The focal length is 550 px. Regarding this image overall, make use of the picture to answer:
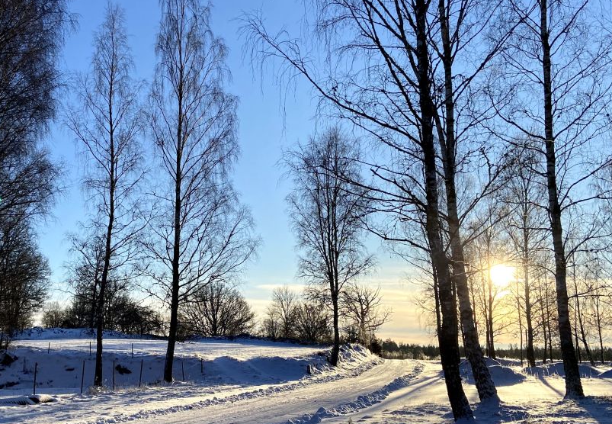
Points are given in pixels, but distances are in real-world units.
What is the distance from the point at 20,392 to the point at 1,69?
40.4ft

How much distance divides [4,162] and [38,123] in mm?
2309

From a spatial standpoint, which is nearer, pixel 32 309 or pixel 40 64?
pixel 40 64

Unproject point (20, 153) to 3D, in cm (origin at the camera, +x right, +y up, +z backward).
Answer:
(-762, 157, -1403)

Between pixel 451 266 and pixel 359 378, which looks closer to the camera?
pixel 451 266

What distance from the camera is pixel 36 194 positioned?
1495cm

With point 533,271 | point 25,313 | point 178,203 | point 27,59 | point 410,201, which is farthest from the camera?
point 25,313

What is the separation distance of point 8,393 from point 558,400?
19.0 m

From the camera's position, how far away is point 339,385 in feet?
63.1

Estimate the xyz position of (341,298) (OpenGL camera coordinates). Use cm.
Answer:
(205, -532, -3403)

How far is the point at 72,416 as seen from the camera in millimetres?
11419

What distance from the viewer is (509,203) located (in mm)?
11418

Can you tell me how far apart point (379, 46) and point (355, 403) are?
8.37 meters

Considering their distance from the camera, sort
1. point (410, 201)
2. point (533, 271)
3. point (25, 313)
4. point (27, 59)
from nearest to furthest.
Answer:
1. point (410, 201)
2. point (27, 59)
3. point (533, 271)
4. point (25, 313)

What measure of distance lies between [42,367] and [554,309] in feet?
83.4

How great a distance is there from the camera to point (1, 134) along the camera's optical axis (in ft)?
50.4

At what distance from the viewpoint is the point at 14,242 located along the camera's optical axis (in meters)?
19.3

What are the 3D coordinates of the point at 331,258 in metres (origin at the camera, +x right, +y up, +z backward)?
(1.33, -2.64, -31.53)

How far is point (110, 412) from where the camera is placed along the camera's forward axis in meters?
12.1

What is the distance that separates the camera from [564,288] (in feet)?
44.3

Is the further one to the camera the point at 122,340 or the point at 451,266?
the point at 122,340

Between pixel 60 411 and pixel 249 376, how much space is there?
585 inches

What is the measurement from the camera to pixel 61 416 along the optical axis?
11.4 metres
